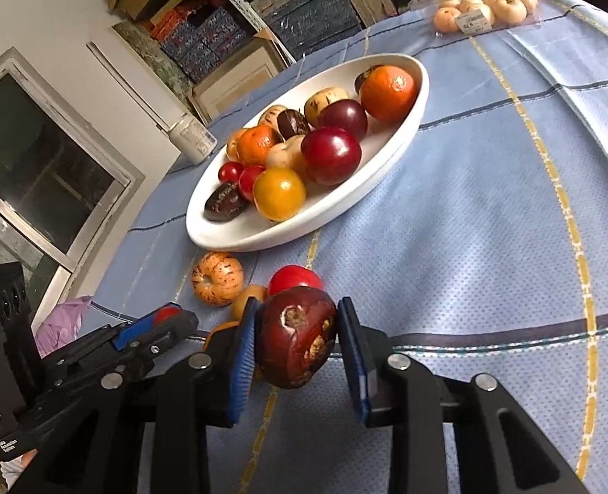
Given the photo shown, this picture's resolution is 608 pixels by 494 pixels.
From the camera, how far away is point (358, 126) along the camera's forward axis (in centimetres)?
20.2

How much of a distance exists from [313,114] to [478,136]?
0.139 m

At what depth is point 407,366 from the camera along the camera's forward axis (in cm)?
7.7

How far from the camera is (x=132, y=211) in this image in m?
1.263

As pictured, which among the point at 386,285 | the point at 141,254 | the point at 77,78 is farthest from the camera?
the point at 77,78

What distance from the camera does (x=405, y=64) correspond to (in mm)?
210

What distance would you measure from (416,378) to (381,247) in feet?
0.330

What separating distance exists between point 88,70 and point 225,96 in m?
0.812

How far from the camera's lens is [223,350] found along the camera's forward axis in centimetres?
9.1

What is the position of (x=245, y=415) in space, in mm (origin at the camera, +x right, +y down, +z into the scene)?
(-33, 99, 149)

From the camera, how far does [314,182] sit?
0.215 metres

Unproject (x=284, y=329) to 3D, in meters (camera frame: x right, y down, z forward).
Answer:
(-0.007, 0.030, 0.104)

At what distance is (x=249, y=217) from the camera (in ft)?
0.834

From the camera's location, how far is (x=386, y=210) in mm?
177

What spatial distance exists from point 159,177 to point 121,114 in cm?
42.1

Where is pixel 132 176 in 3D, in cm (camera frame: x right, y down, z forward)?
(-92.0, -36.8, 135.1)

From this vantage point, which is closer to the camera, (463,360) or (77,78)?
(463,360)

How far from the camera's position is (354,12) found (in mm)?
955

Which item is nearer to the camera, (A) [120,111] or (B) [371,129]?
(B) [371,129]

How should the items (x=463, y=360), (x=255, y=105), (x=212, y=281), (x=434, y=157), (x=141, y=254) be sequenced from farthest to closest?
(x=255, y=105) → (x=141, y=254) → (x=212, y=281) → (x=434, y=157) → (x=463, y=360)

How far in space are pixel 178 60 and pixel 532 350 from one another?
1936mm

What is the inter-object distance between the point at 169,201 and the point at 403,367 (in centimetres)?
50.4

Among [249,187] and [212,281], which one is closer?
[212,281]
